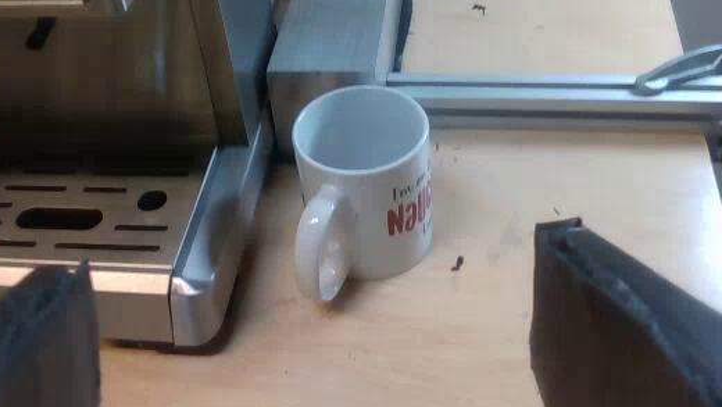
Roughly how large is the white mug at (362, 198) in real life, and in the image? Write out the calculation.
Real size: about 12.0 cm
Endpoints: (360, 86), (364, 278)
Apparent size = sqrt((364 - 360)^2 + (278 - 86)^2) = 192 px
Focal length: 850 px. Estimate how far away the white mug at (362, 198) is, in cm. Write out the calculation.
Depth = focal length * real size / apparent size = 850 * 12.0 / 192 = 53.1 cm
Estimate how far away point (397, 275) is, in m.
0.531
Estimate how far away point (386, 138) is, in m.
0.540
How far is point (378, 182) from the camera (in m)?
0.478
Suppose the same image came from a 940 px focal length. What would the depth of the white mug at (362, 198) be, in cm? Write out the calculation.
Depth = focal length * real size / apparent size = 940 * 12.0 / 192 = 58.8 cm
